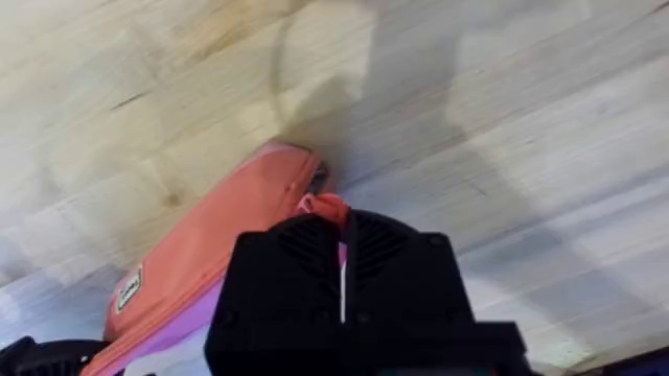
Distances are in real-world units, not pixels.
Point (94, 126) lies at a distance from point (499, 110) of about 31.4cm.
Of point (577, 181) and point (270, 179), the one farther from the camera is point (577, 181).
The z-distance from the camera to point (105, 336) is 28.9cm.
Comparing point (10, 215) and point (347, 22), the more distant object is point (10, 215).
